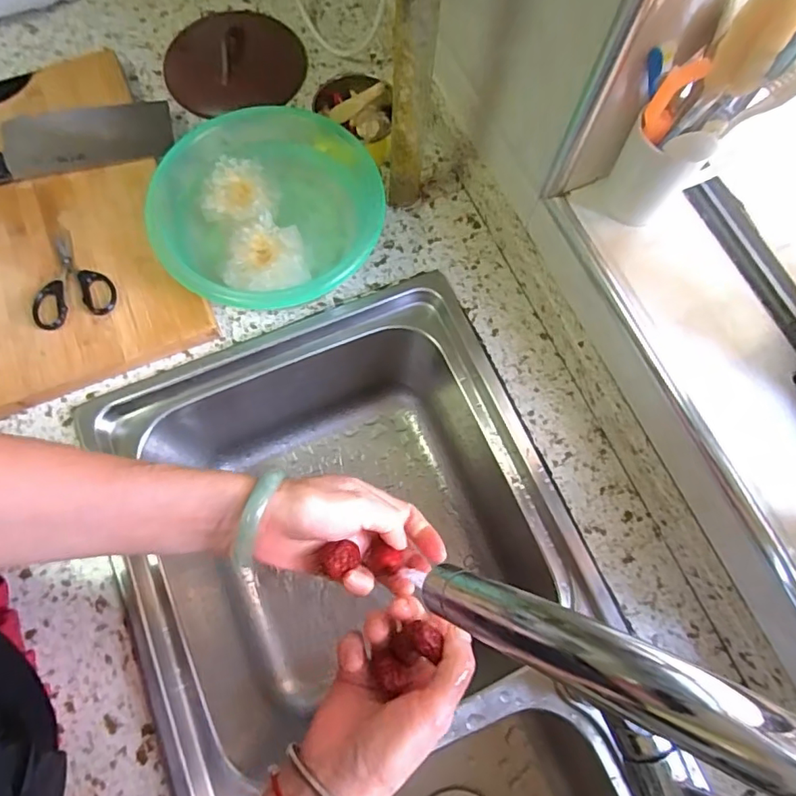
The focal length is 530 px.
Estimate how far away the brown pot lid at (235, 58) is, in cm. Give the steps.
Edges: (163, 64), (307, 64)
Real size ≈ 17.7 cm
Size in the image = 307 - 163 = 144 px
Depth = focal length · real size / size in the image = 530 · 17.7 / 144 = 65.1 cm
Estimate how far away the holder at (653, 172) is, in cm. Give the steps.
Edges: (686, 134), (635, 226)
Real size ≈ 8.8 cm
Size in the image = √((686 - 635)² + (226 - 134)²) = 105 px
Depth = focal length · real size / size in the image = 530 · 8.8 / 105 = 44.4 cm
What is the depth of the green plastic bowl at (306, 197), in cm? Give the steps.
Edges: (144, 208), (387, 208)
Real size ≈ 25.2 cm
Size in the image = 387 - 144 = 243 px
Depth = focal length · real size / size in the image = 530 · 25.2 / 243 = 55.0 cm
